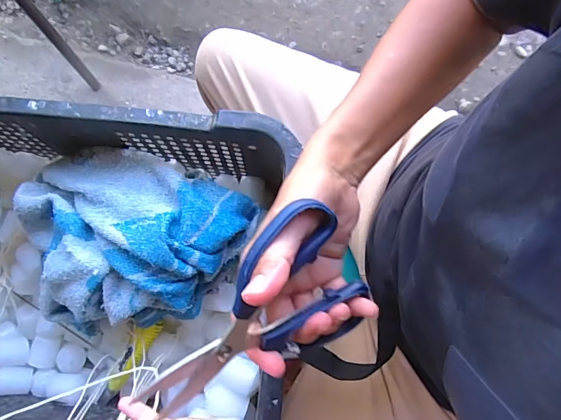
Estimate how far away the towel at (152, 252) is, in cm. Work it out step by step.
Edge pixels: (14, 212), (260, 212)
Real size across the view: about 27.7 cm
Apparent size = 260 - 14 = 246 px
Focal length: about 410 px
Distance from the camera = focal length * real size / apparent size = 410 * 27.7 / 246 = 46.2 cm
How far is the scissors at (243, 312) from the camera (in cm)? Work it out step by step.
Edge pixels: (136, 401), (329, 208)
Real size across the view: about 17.1 cm
Apparent size = sqrt((329 - 136)^2 + (401 - 208)^2) = 273 px
Distance from the camera = focal length * real size / apparent size = 410 * 17.1 / 273 = 25.7 cm
